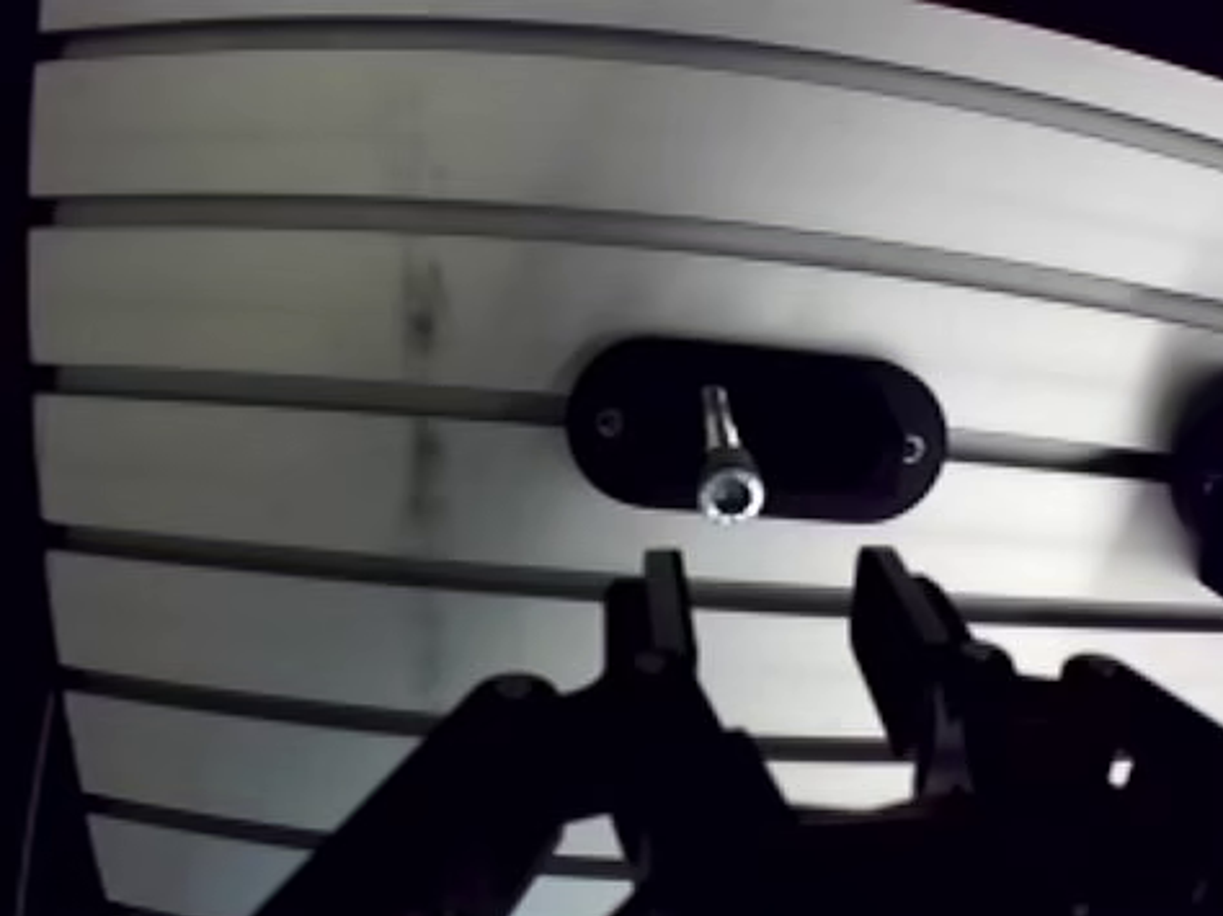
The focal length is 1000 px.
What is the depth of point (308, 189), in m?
0.250
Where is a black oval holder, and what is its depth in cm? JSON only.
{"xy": [842, 427], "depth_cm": 25.7}
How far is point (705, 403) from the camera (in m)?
0.252
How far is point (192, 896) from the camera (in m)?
0.315
